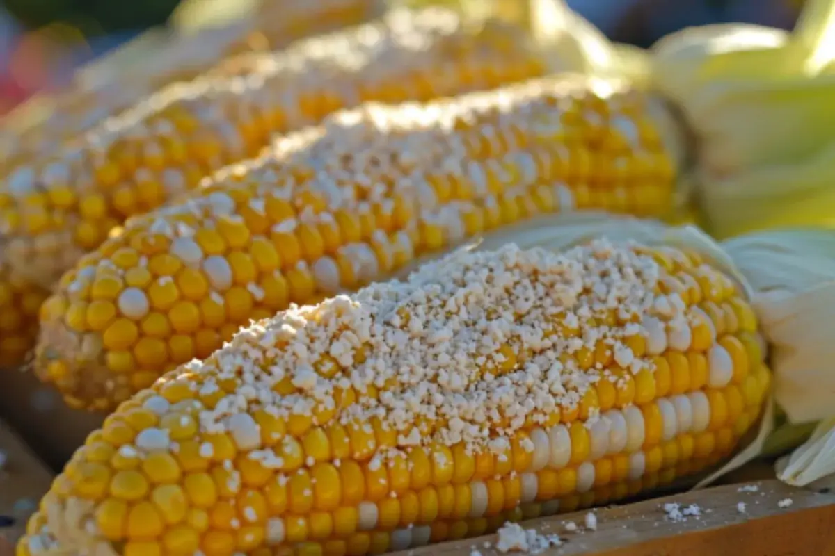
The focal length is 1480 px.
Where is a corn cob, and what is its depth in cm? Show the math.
Position in the image: (341, 218)
Opposite edges: (40, 343), (646, 103)
Size in the image = sqrt((646 - 40)^2 + (343 - 103)^2) = 652 px
Real size ≈ 16.5 cm
Depth = focal length * real size / size in the image = 1480 * 16.5 / 652 = 37.5 cm
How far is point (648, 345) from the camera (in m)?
0.339
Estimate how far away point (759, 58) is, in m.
0.441
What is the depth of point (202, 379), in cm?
31.4
